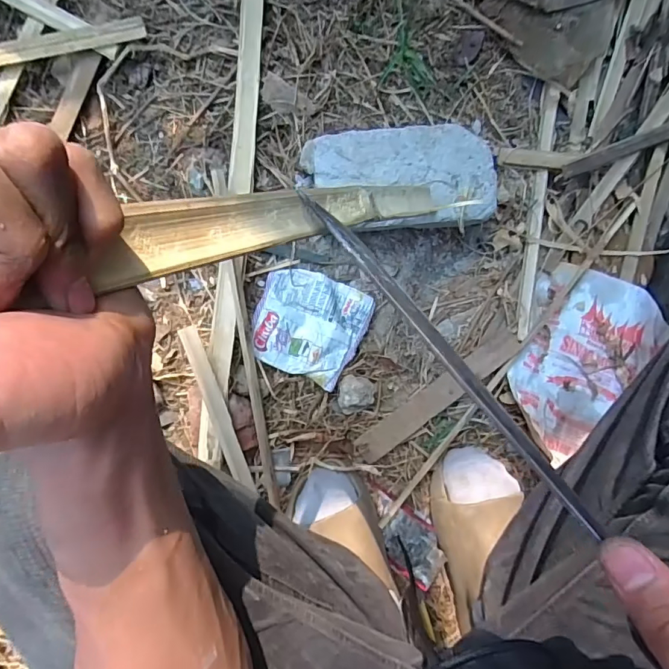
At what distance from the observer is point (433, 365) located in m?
0.568

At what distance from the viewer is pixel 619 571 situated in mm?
174

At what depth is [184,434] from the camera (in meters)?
0.557

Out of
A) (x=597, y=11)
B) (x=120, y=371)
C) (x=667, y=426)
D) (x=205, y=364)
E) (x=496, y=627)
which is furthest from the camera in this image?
(x=597, y=11)

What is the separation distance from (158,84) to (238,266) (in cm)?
23.3

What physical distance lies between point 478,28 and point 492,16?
0.068 ft

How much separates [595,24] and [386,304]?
41.5cm

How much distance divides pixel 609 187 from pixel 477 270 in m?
0.184

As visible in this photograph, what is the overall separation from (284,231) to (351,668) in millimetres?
315

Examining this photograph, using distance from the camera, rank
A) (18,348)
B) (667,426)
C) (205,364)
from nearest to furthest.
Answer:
(18,348) < (667,426) < (205,364)

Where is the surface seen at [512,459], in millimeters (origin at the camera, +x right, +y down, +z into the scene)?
(220, 154, 571)

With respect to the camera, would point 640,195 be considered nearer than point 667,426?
No

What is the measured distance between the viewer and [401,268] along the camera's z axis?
22.55 inches

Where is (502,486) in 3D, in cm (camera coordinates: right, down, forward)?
(20.0, 18.0, 54.9)

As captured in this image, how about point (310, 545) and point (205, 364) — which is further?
point (205, 364)

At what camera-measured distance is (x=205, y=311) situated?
1.792 ft

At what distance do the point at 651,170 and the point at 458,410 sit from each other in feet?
1.214

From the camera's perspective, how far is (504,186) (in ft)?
1.841

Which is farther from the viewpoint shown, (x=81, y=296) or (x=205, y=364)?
(x=205, y=364)

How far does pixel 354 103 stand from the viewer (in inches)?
21.37

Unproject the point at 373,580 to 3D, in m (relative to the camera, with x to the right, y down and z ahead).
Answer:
(0.039, 0.249, 0.468)

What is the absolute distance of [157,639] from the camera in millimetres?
190

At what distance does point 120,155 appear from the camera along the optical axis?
530 mm
